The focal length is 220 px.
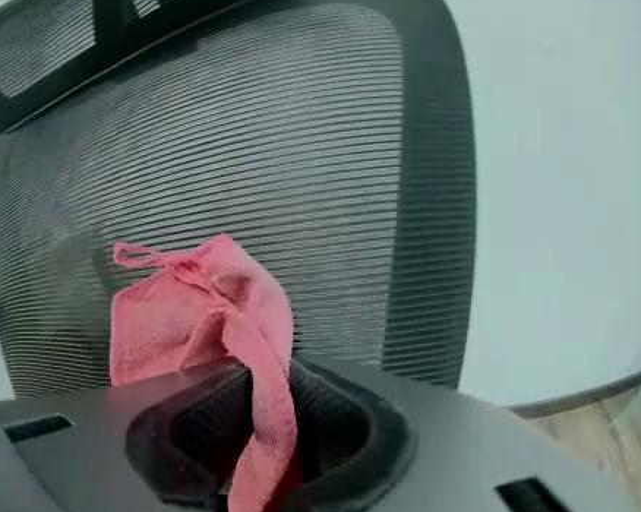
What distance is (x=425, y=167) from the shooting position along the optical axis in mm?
119

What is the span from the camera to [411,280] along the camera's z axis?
4.72 inches

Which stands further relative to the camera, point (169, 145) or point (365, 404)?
point (169, 145)

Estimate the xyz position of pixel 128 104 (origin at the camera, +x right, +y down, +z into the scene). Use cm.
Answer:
(-15.0, -12.3, 11.3)

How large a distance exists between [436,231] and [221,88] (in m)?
0.164

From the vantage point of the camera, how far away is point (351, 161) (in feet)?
0.396

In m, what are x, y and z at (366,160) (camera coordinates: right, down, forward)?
(0.027, -0.054, 0.121)

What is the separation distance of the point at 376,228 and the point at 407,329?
0.192 feet

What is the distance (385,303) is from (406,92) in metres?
0.129

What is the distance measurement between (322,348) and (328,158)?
0.108 meters

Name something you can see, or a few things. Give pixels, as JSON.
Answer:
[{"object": "red cloth", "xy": [199, 315]}]

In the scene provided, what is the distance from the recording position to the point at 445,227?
0.120m

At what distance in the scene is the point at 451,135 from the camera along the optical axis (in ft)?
0.389

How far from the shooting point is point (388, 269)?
0.121 meters

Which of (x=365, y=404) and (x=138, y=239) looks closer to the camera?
(x=365, y=404)

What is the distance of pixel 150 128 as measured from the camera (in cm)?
11.7

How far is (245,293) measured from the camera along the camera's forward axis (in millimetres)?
103
